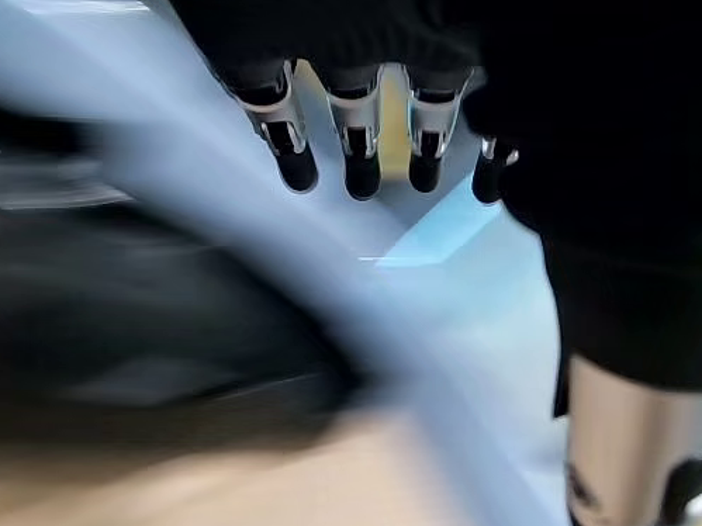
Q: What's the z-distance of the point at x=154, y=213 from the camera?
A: roughly 0.196 metres
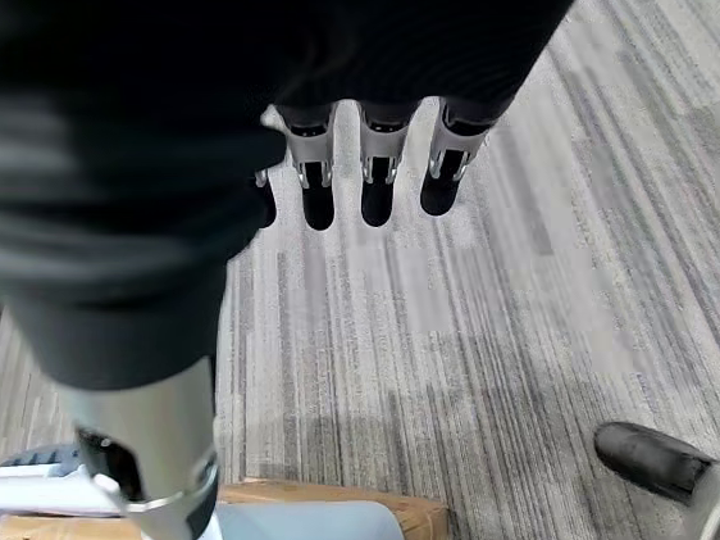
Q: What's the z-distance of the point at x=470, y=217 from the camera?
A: roughly 0.649 metres
